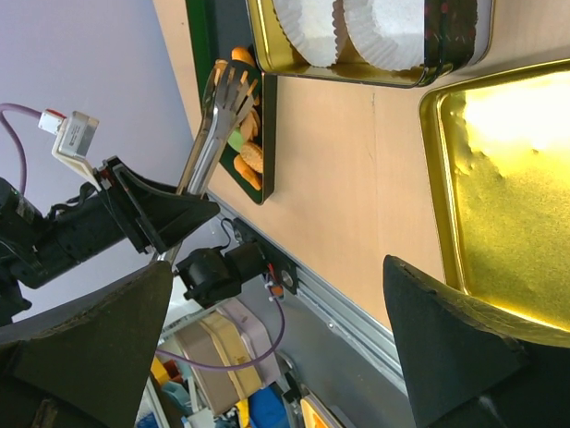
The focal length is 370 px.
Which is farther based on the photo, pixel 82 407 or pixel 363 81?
pixel 363 81

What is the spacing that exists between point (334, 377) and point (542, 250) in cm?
48.4

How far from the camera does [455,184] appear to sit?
25.8cm

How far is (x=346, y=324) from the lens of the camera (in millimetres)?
500

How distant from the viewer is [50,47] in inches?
23.81

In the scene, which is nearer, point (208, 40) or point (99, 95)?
point (208, 40)

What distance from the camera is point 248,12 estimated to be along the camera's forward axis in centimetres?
29.9

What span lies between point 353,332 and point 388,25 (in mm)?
381

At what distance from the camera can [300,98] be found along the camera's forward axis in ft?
1.233

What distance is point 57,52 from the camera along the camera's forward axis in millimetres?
612

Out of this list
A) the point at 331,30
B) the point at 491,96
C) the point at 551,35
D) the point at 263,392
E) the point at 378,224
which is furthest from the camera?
the point at 263,392

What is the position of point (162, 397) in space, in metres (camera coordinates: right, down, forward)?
(-0.792, 1.180, 2.333)

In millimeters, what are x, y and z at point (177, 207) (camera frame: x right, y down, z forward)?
(-116, -7, 397)

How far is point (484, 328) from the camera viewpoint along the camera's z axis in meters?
0.075

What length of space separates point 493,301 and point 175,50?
0.606 m

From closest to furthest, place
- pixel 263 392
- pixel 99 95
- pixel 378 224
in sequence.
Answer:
pixel 378 224 → pixel 99 95 → pixel 263 392

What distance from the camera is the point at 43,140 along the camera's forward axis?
0.649 m

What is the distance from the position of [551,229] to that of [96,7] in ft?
2.366

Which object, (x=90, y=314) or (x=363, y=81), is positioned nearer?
(x=90, y=314)

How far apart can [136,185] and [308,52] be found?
0.206m

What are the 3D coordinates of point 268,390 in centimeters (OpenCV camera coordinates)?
(-8.1, 86.0, 176.4)

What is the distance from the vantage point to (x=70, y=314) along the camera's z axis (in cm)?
8.9

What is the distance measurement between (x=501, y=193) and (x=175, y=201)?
30.3cm
